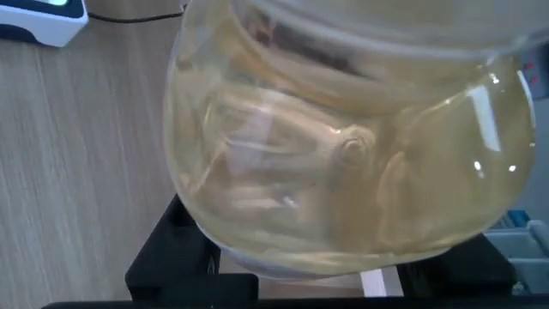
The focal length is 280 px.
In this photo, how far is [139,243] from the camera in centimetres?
37.1
